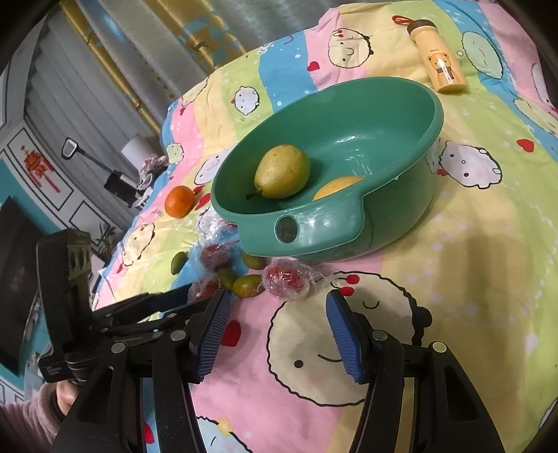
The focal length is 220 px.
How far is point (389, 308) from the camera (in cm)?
11.4
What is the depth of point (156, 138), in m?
1.114
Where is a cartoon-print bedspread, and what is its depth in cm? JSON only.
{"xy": [431, 290], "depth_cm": 10.5}
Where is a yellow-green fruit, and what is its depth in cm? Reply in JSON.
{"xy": [283, 169], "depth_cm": 20.8}
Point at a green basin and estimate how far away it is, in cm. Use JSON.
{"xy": [375, 128], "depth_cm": 20.3}
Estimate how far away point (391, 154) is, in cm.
18.8
